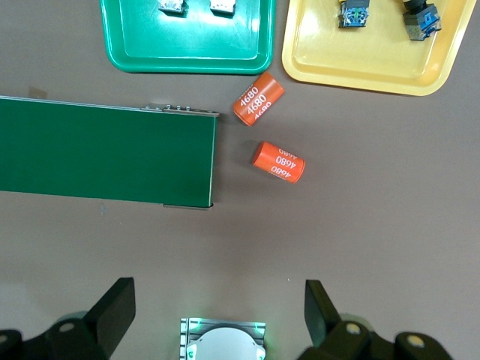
Which way should the camera pan to bring the green tray near column 147, row 40 to the centre of the view, left or right?
Left
Splitting the image down the middle and listing items per half, on which half's list, left or right, does the green tray near column 147, row 40 appear?
Left
